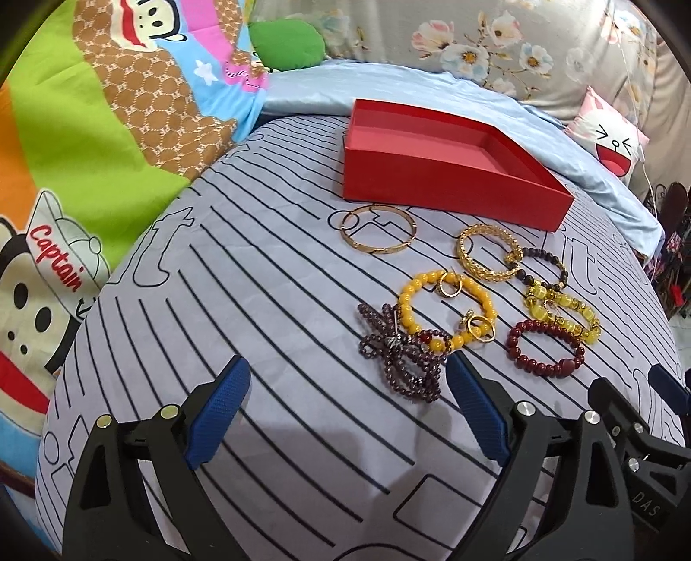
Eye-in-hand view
The point at column 395, row 383 lies at roughly 12.5 cm from the camera.
The point at column 385, row 454 lies at roughly 10.5 cm from the camera.
The point at column 139, row 398 lies at roughly 10.6 cm from the camera.
The point at column 359, row 413 lies at roughly 11.9 cm from the camera.
The point at column 503, row 108 lies at roughly 68.0 cm from the camera.
The point at column 493, row 197 lies at roughly 20.9 cm from the camera.
The distance from the camera to the point at column 514, row 387 is 12.6 cm.
